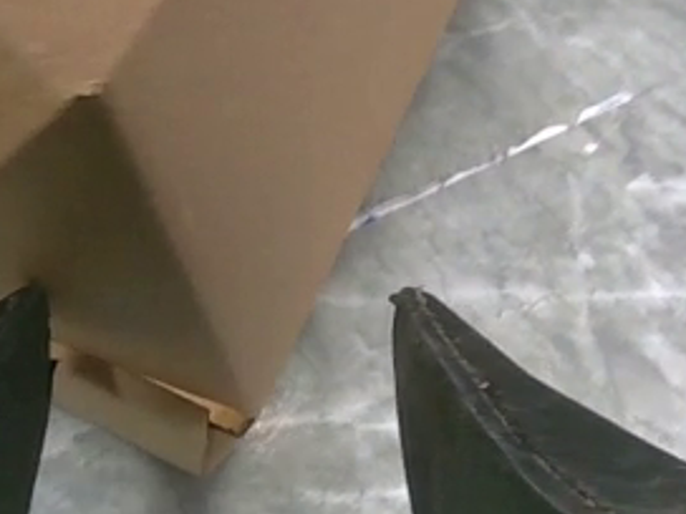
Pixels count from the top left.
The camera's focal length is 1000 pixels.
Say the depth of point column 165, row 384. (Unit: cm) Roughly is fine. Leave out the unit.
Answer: 17
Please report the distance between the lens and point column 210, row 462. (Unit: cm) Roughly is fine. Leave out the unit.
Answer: 20
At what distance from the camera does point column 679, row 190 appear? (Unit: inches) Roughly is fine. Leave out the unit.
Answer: 10
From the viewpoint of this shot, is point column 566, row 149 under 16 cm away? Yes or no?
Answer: No.
